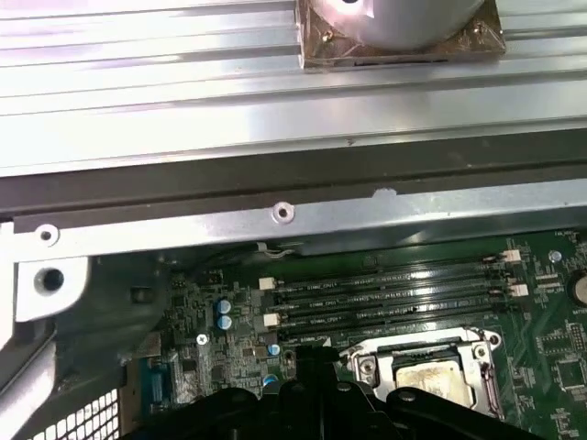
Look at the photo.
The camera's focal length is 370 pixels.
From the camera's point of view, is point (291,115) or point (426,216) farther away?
Point (291,115)
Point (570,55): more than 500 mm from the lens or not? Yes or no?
No
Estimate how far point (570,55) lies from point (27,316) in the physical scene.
385 mm
